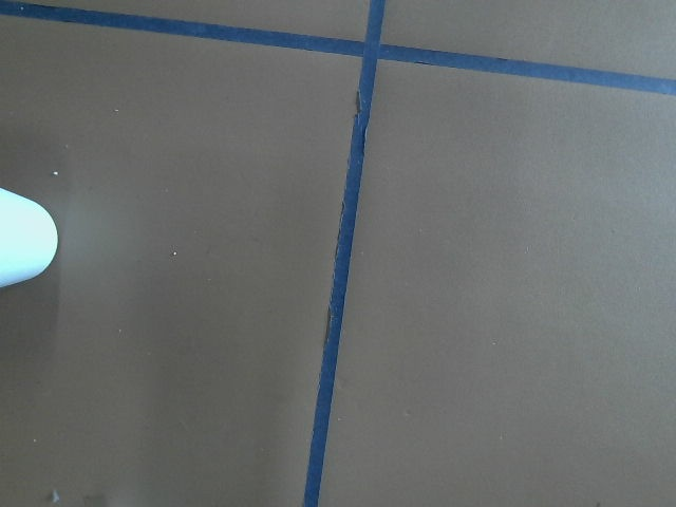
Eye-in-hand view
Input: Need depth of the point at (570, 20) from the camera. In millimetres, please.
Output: 332
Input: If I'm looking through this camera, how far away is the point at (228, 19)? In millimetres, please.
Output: 337
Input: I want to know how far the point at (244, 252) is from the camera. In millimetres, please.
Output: 337
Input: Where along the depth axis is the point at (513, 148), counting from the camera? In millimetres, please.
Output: 333
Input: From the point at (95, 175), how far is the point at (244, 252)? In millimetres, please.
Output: 117
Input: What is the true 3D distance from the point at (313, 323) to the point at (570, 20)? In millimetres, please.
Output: 272
